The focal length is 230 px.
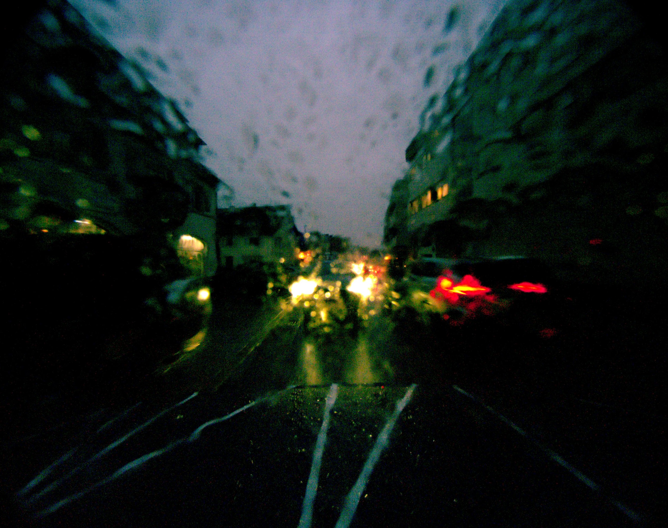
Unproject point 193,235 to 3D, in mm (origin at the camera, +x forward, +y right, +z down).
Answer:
(14254, -8603, -1877)

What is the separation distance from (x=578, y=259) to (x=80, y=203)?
15.9 meters

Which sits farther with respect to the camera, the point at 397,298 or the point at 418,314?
the point at 397,298

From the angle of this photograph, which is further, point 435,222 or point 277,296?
point 435,222

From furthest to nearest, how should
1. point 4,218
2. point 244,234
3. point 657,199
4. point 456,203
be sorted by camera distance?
1. point 244,234
2. point 456,203
3. point 4,218
4. point 657,199

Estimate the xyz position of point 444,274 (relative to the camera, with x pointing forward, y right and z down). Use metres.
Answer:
(4.33, 2.01, 0.14)

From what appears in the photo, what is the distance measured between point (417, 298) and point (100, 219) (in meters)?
11.0

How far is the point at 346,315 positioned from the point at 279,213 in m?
30.0

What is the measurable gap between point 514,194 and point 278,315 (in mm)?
9486

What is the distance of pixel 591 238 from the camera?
6.83 m

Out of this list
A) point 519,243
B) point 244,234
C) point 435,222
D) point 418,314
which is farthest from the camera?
point 244,234

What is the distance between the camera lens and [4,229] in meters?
5.91

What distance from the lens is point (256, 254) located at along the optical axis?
31459 mm

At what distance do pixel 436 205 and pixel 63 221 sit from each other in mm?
17118

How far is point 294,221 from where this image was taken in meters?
37.0

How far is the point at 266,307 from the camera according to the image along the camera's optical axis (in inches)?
350

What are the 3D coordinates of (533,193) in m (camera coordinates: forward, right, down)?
(8.39, 7.10, -2.61)

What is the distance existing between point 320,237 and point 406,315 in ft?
178

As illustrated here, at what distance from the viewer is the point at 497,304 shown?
3.24 meters

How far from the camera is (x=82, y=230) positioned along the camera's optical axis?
7.98m

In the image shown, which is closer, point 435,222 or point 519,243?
point 519,243

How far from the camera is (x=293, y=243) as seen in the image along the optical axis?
38318 mm

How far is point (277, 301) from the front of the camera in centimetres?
1048
